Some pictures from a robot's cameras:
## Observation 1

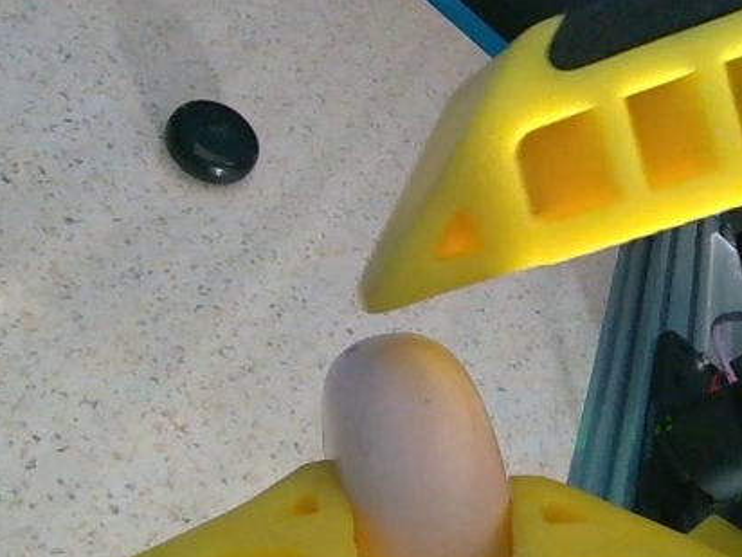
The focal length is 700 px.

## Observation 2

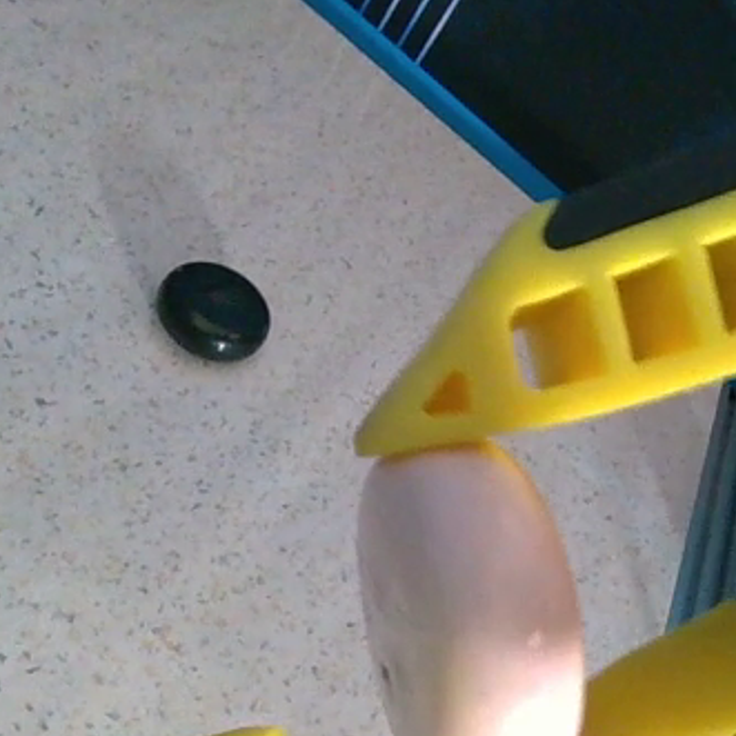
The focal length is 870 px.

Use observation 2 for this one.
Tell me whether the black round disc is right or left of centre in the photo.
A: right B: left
B
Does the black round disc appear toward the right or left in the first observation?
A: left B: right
A
